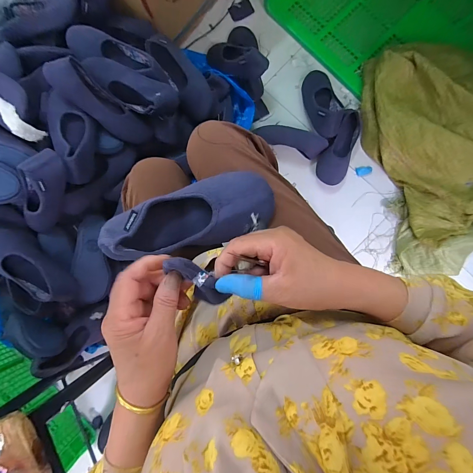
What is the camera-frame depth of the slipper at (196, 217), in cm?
38.1
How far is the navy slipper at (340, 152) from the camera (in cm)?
84.6
